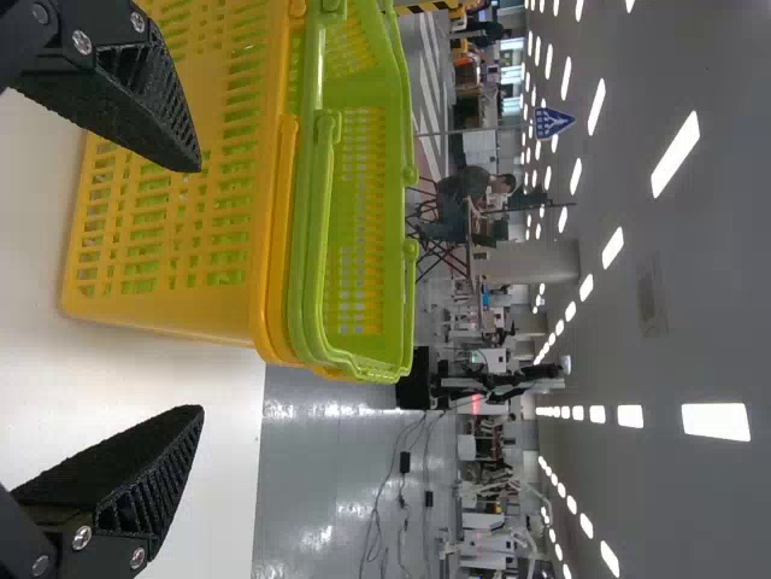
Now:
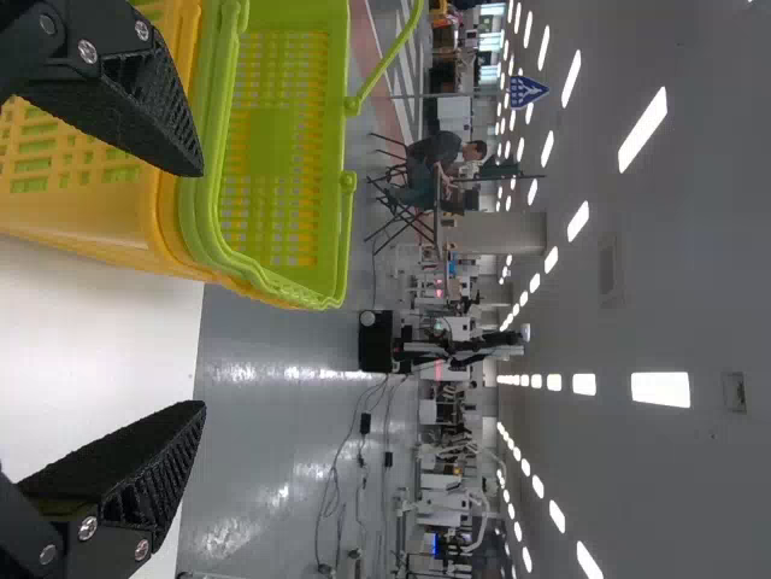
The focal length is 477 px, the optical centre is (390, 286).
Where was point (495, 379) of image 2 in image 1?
[534, 411]
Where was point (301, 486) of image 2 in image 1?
[344, 530]
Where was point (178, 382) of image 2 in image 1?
[246, 445]
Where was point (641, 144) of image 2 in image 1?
[674, 168]
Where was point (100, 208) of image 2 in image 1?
[207, 309]
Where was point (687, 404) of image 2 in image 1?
[746, 438]
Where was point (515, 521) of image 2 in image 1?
[563, 563]
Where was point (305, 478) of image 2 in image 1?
[347, 521]
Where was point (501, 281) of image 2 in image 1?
[535, 310]
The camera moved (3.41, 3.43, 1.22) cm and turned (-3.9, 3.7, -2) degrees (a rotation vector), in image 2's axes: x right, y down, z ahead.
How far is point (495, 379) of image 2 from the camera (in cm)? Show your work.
Same point in image 1: (534, 411)
Lens distortion: small
Without the rotation = (534, 411) rotated by (3.9, -3.7, 2) degrees = (495, 379)
Parallax in x = 495 − 495 = 0 px, too small to triangulate
Estimated depth ≈ 858.3 cm
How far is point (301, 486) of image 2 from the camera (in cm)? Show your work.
Same point in image 1: (344, 530)
Lens distortion: small
Without the rotation = (344, 530) rotated by (3.9, -3.7, 2) degrees = (307, 490)
Parallax in x = 307 − 301 = 6 px, too small to triangulate
Estimated depth ≈ 302.9 cm
